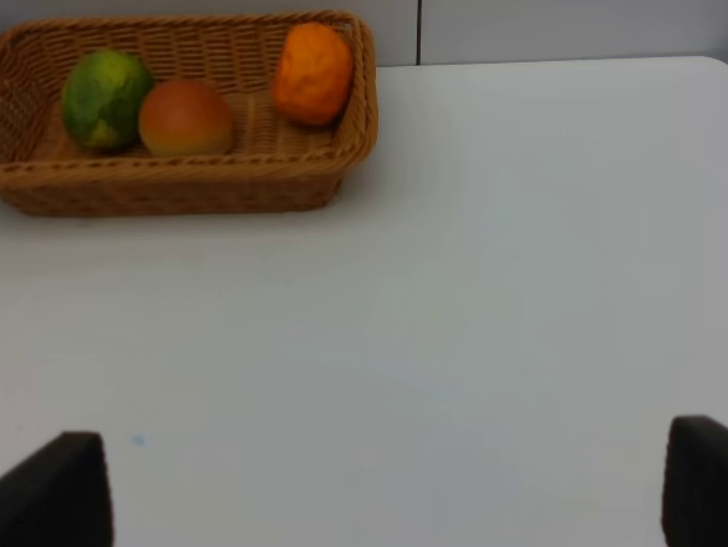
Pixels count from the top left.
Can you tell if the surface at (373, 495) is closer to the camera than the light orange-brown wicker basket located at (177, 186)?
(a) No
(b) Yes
b
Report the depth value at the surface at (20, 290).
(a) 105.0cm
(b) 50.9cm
b
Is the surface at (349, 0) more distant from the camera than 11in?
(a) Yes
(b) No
a
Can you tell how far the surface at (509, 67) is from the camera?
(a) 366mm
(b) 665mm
b
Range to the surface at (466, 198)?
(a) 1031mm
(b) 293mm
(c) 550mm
c
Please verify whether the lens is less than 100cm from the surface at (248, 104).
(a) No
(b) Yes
b
